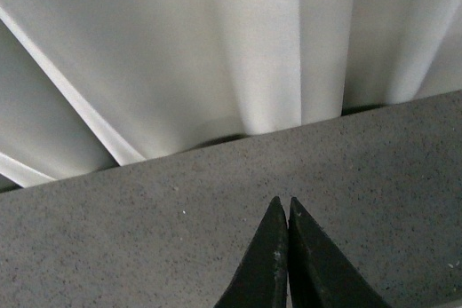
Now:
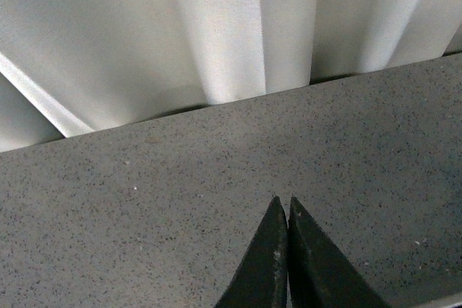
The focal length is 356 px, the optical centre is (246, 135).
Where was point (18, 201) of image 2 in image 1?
[80, 223]
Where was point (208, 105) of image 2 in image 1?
[247, 135]
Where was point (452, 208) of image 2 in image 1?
out of view
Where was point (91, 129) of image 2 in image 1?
[144, 158]
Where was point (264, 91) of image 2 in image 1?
[299, 122]
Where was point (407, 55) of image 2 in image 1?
[434, 86]
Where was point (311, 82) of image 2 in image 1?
[343, 114]
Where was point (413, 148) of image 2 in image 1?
[443, 175]
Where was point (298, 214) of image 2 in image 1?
on the gripper
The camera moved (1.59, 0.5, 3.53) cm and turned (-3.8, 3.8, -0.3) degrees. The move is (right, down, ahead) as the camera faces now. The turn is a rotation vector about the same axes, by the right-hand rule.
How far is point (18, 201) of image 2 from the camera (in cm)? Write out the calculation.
Same point in image 1: (80, 223)
Lens distortion: small
With the camera's turn undone = (80, 223) rotated by (3.8, -3.8, 0.3) degrees = (53, 200)
Parallax in x = 53 - 18 = 35 px
Pixels from centre = 53 - 246 = -193 px
Depth = (focal length · move right - pixels from centre · move ahead) / parallax = (356 · 1.59 - (-193) · 3.53) / 35 = (566.04 - (-681.29)) / 35 = 1247.33 / 35 = 35.6 cm
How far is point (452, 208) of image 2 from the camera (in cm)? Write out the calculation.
Same point in image 1: out of view, so can't triangulate
Depth by eye ≈ 31.8 cm
